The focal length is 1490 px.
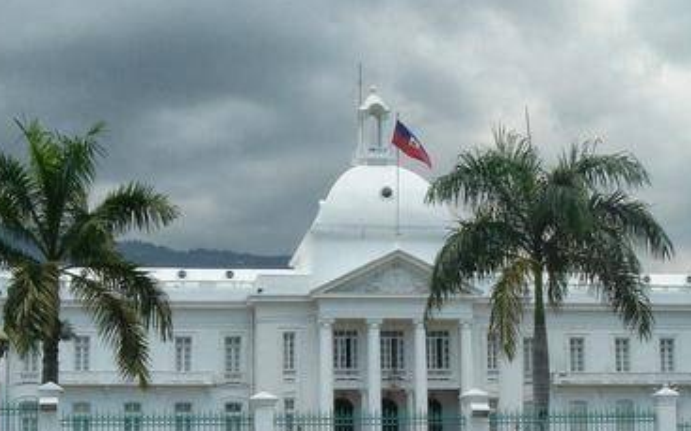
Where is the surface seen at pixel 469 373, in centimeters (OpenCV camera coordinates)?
(503, 639, 6019)

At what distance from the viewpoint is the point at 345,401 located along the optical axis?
6146 cm

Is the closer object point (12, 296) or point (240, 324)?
point (12, 296)

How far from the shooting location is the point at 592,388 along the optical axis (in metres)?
63.6

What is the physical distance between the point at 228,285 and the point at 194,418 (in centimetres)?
3765

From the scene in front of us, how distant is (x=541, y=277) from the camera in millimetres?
30450

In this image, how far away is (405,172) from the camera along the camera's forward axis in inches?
2539

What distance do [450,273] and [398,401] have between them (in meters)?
31.3

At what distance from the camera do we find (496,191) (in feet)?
99.5

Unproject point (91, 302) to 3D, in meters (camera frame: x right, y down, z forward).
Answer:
(-5.03, 1.72, 29.64)

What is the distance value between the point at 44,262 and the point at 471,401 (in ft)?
30.4

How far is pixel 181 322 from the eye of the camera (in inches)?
2429

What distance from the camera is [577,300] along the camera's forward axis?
6327 cm

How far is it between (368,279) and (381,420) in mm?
34162

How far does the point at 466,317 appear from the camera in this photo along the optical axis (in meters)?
60.3

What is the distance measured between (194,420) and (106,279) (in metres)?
5.47

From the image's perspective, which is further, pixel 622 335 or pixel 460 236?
pixel 622 335

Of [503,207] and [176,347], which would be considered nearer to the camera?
[503,207]

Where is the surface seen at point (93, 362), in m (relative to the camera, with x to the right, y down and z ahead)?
(-10.33, 6.01, 61.14)

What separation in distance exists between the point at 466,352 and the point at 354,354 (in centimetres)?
460

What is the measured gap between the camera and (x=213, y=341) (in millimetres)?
61826
